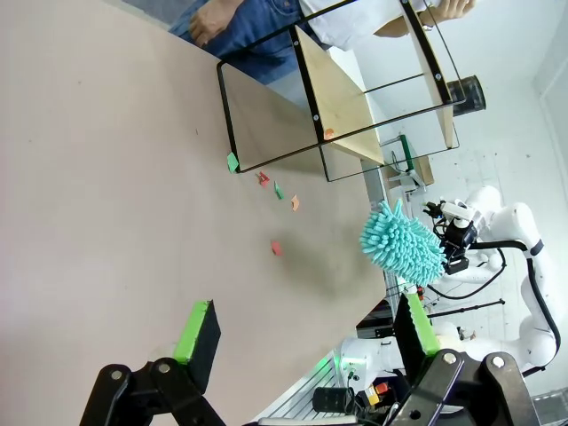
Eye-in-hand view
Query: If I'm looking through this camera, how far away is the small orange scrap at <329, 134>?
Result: ~45.1 cm
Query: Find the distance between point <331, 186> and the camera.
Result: ~88.0 cm
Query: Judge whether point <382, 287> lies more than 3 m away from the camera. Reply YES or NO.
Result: NO
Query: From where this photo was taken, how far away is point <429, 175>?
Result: ~256.6 cm
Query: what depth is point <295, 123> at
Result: ~76.0 cm
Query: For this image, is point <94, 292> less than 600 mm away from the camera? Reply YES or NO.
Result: YES
